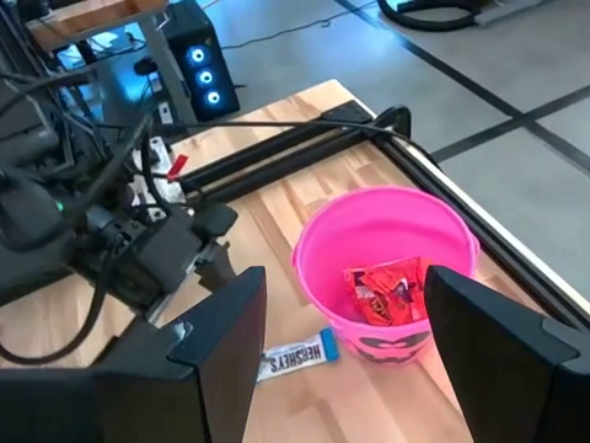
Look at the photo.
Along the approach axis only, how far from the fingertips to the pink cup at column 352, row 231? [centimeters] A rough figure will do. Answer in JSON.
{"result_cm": 28}

